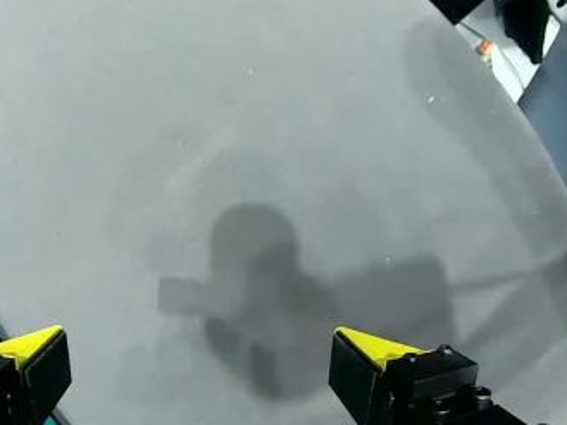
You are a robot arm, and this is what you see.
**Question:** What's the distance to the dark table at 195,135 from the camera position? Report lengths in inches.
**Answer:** 12.1 inches

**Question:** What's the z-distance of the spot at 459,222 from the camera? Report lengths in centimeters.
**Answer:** 33.7 centimeters

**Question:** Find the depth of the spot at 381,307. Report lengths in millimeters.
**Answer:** 311 millimeters

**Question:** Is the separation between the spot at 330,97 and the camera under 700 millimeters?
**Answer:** yes

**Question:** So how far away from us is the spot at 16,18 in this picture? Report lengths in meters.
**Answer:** 0.295 meters

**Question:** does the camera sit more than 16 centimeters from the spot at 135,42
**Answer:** yes

